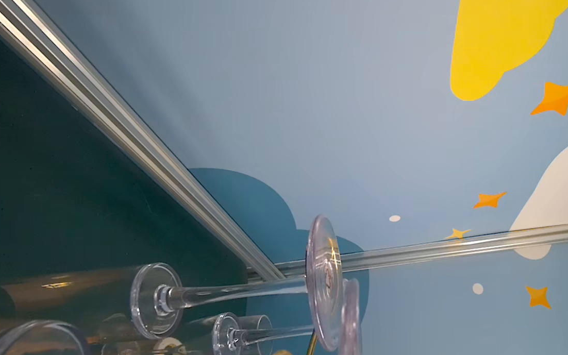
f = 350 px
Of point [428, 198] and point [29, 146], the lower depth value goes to point [29, 146].
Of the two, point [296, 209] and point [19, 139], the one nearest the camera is point [19, 139].
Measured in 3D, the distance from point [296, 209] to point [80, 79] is 40.0 cm.
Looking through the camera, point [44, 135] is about 46.2 cm away.
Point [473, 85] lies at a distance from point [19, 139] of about 53.1 cm.
